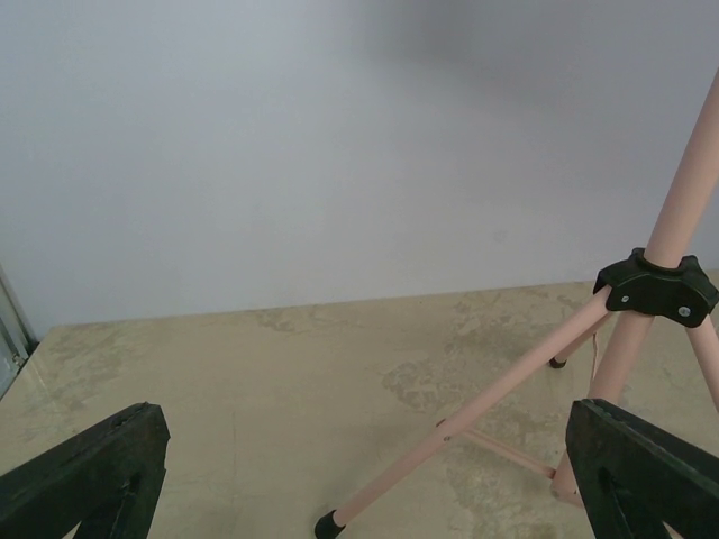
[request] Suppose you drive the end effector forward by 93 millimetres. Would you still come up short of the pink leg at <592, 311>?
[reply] yes
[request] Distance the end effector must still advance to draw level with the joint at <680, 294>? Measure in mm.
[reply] 149 millimetres
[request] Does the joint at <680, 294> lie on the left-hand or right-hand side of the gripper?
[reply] right
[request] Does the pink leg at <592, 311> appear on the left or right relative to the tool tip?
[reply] right
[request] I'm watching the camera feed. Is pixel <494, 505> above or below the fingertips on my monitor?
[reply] below
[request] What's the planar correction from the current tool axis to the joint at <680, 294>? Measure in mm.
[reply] right: 181 millimetres, down: 48 millimetres
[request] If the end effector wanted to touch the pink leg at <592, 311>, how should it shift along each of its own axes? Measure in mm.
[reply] right: 140 millimetres, down: 67 millimetres, forward: 161 millimetres
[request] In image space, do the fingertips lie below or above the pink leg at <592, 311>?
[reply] below
